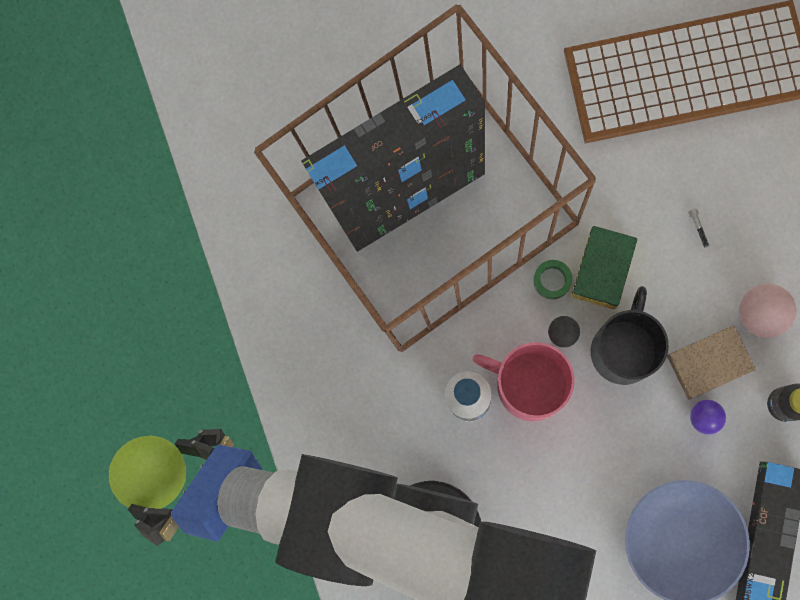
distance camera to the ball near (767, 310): 128 cm
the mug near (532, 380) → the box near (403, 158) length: 37 cm
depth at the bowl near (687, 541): 130 cm
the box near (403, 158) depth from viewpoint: 114 cm
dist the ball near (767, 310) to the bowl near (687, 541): 30 cm
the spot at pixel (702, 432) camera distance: 130 cm
